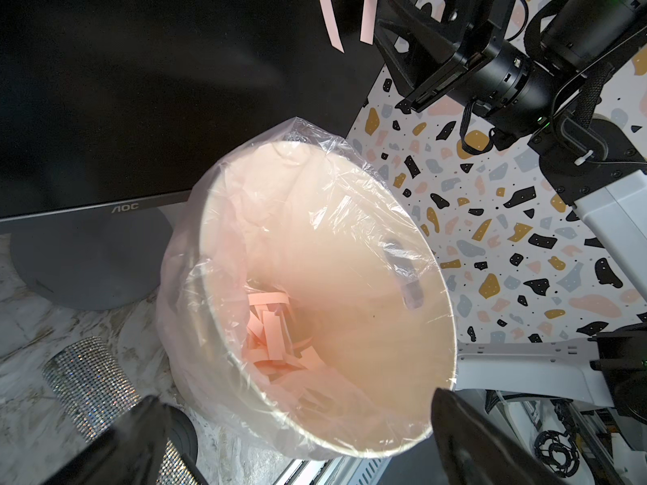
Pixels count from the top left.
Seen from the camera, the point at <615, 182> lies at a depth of 27.9 cm.
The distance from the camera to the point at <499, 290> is 70.6 cm.
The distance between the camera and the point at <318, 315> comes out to 41.9 cm.
